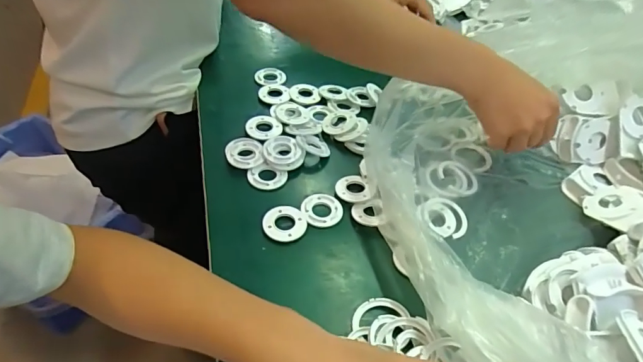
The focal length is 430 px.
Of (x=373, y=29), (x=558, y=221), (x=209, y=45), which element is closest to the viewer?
(x=373, y=29)

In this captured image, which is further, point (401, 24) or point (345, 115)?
point (345, 115)

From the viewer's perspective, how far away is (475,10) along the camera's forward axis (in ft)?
2.418

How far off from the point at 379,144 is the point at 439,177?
0.080m

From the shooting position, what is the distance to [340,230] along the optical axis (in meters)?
0.454

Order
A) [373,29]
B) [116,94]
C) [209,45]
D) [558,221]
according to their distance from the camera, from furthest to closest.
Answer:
1. [209,45]
2. [116,94]
3. [558,221]
4. [373,29]

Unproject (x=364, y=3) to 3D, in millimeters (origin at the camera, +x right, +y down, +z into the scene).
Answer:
(38, -159, 387)

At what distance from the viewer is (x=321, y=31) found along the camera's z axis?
40.7 centimetres

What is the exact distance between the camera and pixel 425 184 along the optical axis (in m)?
0.504

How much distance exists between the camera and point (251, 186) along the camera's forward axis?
48.3 cm

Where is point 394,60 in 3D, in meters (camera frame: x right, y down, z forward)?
(0.073, -0.120, 0.427)

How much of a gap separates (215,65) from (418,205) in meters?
0.375

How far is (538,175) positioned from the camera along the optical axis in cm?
54.5

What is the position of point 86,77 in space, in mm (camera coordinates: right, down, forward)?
(-295, -130, 540)

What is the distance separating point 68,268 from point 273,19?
272 millimetres

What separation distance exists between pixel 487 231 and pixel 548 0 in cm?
39.7

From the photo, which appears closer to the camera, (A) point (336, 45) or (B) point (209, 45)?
(A) point (336, 45)

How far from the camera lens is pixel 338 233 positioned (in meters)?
0.451

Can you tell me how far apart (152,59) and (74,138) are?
0.171m

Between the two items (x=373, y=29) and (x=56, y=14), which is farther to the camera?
(x=56, y=14)

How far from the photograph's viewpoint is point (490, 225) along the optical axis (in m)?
0.479

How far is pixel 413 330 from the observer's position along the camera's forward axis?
367mm

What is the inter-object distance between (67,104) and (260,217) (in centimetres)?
33.0
